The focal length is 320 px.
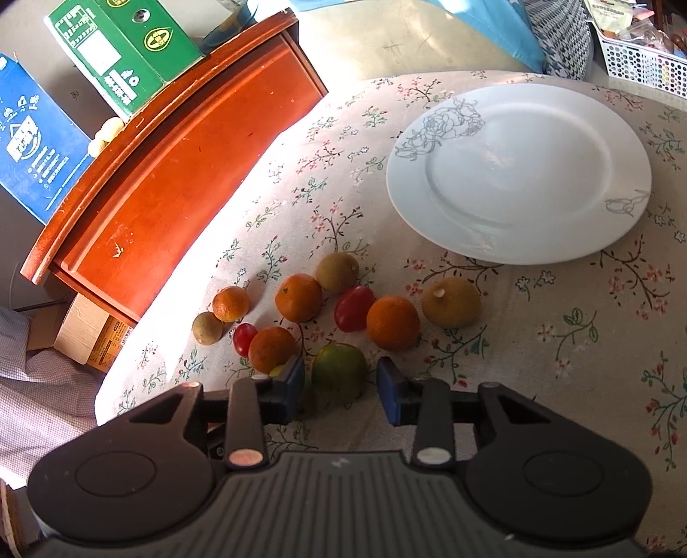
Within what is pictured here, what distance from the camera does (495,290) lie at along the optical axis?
0.536 ft

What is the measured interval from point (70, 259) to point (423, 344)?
15.09 inches

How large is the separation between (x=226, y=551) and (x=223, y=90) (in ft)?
1.461

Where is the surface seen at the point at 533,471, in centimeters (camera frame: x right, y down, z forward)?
(3.8, 3.6, 4.6)

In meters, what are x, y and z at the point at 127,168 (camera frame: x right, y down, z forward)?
(-0.246, -0.140, 0.294)

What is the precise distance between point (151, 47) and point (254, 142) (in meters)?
0.202

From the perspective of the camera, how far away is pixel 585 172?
0.520 feet

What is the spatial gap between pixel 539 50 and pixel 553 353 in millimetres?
328

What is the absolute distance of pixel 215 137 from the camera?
35.8cm

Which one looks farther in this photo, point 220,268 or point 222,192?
point 222,192

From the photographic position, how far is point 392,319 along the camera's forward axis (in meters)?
0.160

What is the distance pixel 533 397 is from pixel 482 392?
0.068 m

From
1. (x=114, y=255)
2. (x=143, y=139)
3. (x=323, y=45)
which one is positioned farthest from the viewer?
(x=323, y=45)

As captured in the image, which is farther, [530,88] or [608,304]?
[530,88]

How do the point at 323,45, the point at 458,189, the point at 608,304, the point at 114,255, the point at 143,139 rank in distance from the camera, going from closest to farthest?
the point at 608,304
the point at 458,189
the point at 143,139
the point at 114,255
the point at 323,45

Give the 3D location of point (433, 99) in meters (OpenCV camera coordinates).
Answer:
(0.102, -0.202, 0.288)

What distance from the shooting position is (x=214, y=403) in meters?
0.087

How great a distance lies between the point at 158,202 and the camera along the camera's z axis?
0.338 m

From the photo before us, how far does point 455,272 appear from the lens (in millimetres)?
182

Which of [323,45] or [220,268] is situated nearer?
[220,268]

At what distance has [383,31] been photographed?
30.0cm

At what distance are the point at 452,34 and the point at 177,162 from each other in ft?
1.176

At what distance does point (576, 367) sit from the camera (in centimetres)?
11.9
